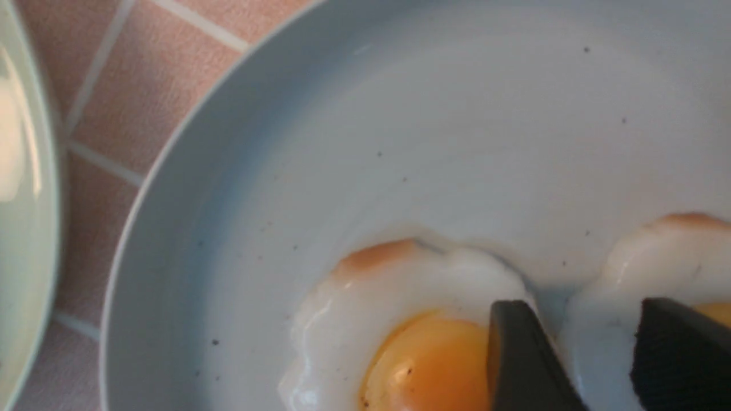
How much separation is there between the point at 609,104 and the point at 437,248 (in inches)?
2.25

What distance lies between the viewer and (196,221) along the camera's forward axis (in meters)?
0.13

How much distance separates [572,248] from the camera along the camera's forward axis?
13.5cm

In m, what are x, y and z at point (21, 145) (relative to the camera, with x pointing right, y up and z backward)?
(-0.085, 0.017, -0.124)

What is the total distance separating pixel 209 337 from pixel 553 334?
3.54 inches

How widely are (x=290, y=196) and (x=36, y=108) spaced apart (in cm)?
6.2

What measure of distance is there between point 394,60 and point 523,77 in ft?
0.11

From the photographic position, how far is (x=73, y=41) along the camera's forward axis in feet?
0.41

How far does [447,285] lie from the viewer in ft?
0.44

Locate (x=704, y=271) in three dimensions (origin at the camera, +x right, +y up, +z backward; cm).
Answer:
(8.5, -1.5, -13.5)

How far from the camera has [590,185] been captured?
13.5cm

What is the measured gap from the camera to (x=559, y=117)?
133mm

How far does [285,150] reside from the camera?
12.9cm

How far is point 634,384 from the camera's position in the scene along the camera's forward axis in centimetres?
11.1

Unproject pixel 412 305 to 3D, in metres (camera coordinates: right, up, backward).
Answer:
(0.009, -0.024, -0.135)

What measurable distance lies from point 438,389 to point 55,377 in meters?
0.10

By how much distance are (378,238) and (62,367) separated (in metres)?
0.09

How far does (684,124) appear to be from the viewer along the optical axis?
5.26 inches
